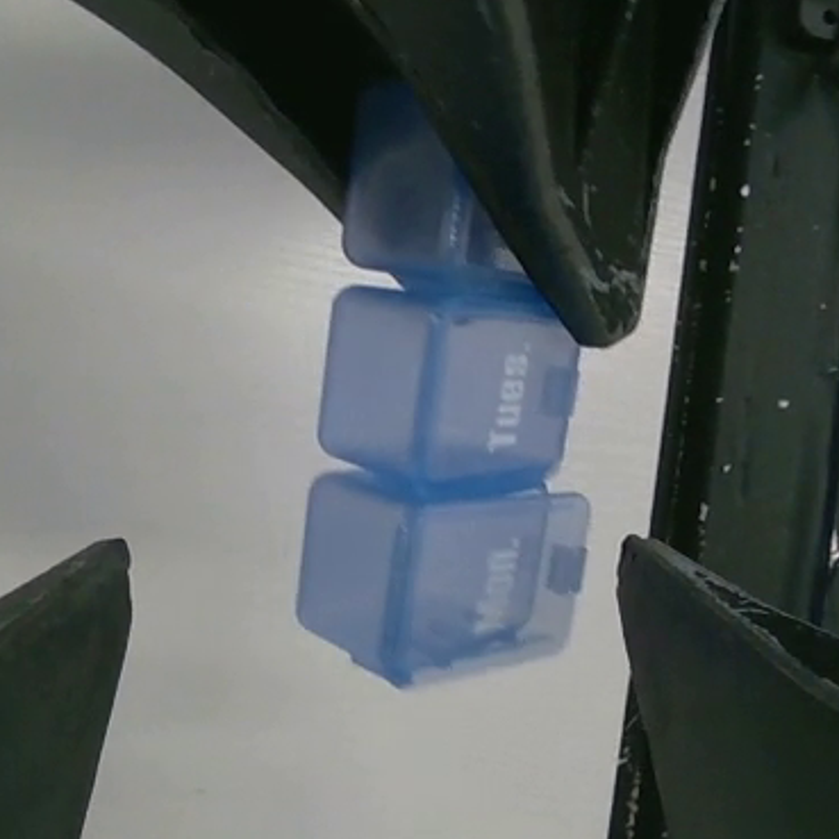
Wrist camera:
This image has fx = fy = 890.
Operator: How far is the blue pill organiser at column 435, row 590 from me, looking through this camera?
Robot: approximately 12.8 cm
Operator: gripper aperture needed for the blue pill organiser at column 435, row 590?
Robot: approximately 2.8 cm
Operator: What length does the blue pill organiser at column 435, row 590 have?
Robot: approximately 4.6 cm
